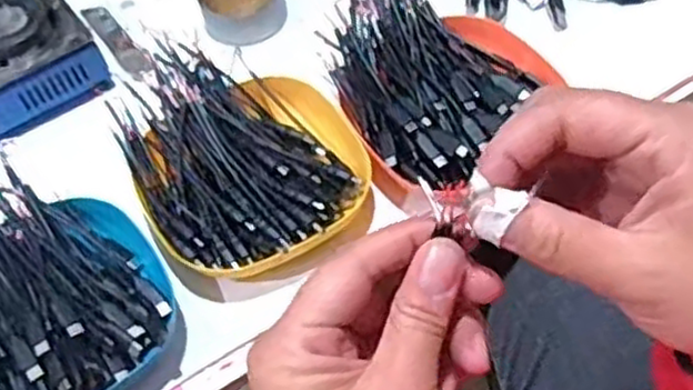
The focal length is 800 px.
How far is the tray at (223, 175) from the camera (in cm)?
51.6
